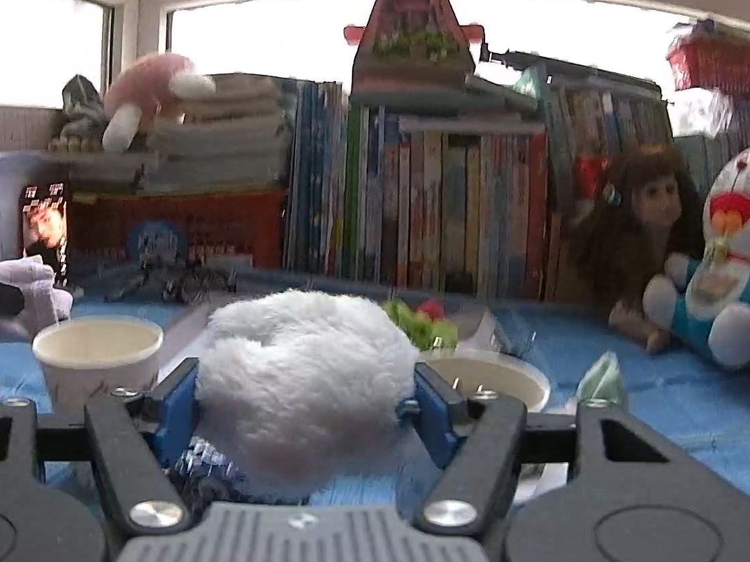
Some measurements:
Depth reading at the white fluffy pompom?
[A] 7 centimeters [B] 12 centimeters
B

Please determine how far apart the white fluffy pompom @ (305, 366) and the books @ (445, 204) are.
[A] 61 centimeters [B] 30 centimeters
A

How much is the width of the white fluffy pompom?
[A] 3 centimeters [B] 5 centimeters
B

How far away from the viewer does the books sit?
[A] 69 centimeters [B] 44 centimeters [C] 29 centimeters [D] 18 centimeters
A

